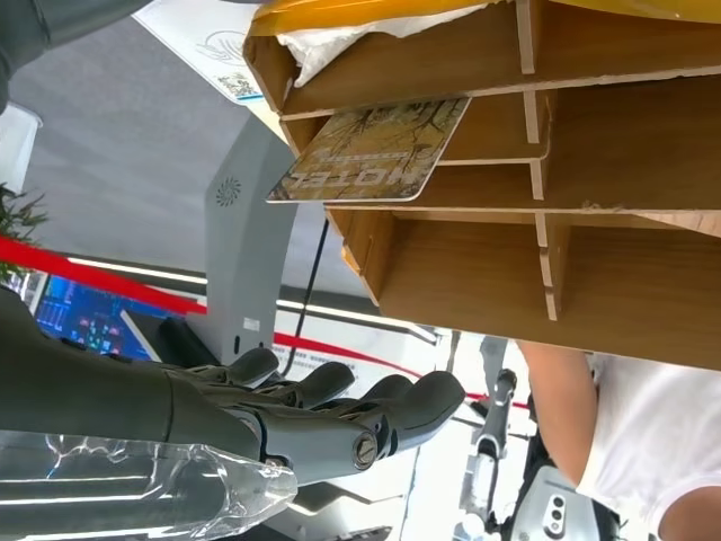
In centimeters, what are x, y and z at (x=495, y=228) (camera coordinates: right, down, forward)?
(7.9, -2.5, 30.9)

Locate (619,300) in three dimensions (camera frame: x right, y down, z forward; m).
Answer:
(0.130, 0.015, 0.267)

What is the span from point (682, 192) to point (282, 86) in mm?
161

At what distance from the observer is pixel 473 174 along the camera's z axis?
9.26 inches

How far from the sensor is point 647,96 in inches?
8.42

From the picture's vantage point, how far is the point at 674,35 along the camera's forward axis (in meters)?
0.17

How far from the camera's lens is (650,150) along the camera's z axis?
0.670ft

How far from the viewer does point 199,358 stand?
49.95 inches

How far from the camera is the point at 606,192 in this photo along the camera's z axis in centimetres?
20.4

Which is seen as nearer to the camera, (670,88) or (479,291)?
(670,88)

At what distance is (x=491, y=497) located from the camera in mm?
1816

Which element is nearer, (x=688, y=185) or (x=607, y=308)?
(x=688, y=185)

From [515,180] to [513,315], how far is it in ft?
0.29

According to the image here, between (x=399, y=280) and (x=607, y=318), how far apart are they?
114mm

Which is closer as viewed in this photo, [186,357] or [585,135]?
[585,135]

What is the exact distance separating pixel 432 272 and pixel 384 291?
3.1cm

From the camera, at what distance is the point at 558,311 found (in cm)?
27.3
